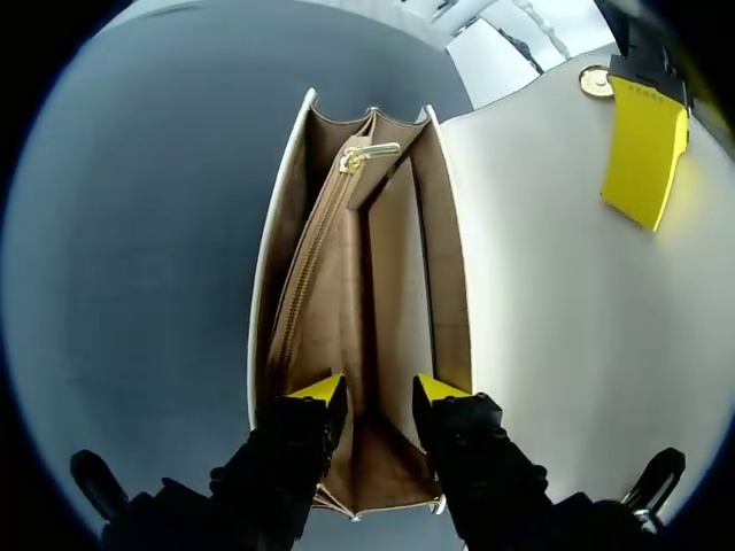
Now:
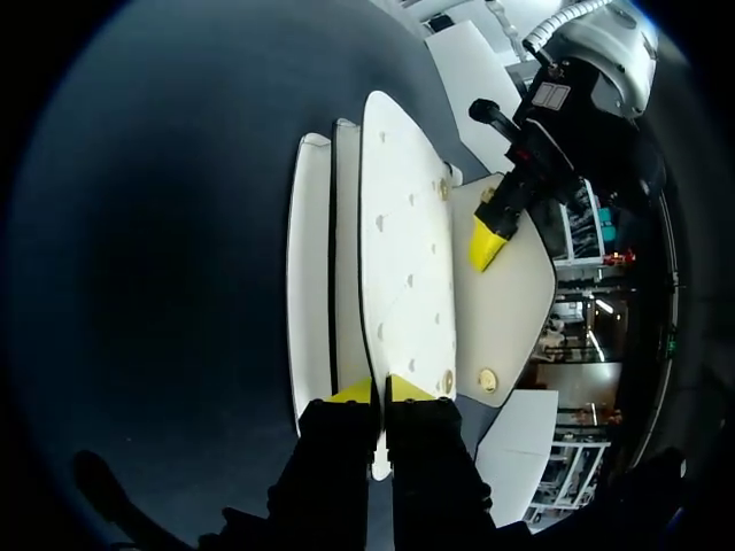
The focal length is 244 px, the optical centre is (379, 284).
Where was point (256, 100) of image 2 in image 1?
[245, 143]
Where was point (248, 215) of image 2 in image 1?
[235, 231]
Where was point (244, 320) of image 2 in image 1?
[225, 305]
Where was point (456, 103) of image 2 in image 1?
[480, 107]
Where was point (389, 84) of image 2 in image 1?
[388, 99]
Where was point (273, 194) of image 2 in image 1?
[255, 215]
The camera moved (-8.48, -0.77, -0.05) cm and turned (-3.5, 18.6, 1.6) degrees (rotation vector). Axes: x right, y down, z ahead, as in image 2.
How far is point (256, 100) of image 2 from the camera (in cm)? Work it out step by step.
Match in image 1: (245, 143)
Lens distortion: too large to triangulate
Depth ≈ 11.0 cm
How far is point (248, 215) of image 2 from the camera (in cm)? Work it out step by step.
Match in image 1: (235, 231)
Lens distortion: too large to triangulate
Depth ≈ 11.3 cm
